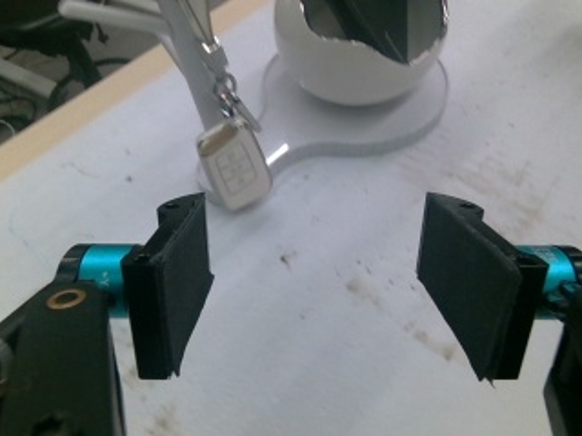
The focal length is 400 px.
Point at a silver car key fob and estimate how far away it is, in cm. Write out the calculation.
Location: (233, 160)
Edges: (217, 126), (251, 203)
Apparent span = sqrt((251 - 217)^2 + (203 - 126)^2) = 84 px
True span ≈ 6.0 cm
Distance = focal length * true span / apparent span = 400 * 6.0 / 84 = 28.6 cm
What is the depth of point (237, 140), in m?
0.262
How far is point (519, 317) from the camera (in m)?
0.075
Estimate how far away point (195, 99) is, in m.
0.247
